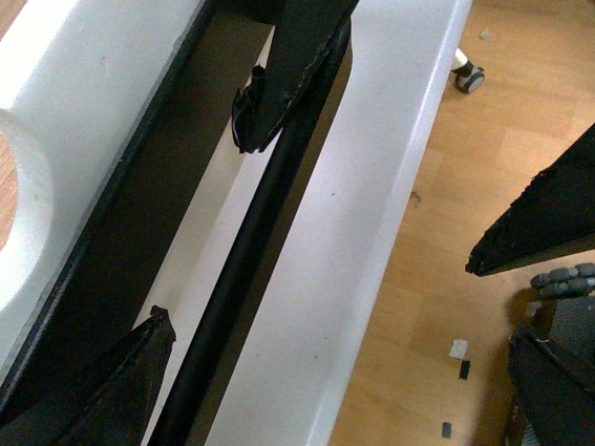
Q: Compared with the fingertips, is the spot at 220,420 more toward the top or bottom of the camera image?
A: bottom
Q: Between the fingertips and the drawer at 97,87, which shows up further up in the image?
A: the drawer at 97,87
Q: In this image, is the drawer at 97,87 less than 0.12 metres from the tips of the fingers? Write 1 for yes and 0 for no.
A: 1
